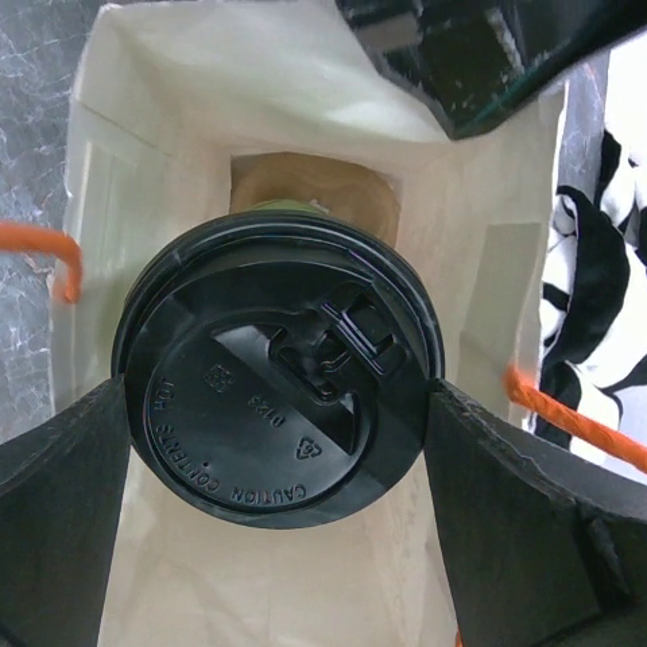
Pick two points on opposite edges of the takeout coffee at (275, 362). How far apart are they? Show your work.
True span ≈ 8.3 cm
Opposite edges: (237, 522), (311, 218)
Apparent span = √((311 − 237)² + (522 − 218)²) = 313 px
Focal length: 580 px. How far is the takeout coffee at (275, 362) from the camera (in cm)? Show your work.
Depth = focal length × true span / apparent span = 580 × 8.3 / 313 = 15.4 cm
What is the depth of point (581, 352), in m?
0.56
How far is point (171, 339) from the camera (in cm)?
14.0
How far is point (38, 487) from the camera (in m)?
0.09
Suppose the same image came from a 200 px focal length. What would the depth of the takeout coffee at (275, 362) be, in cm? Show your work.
Depth = focal length × true span / apparent span = 200 × 8.3 / 313 = 5.3 cm
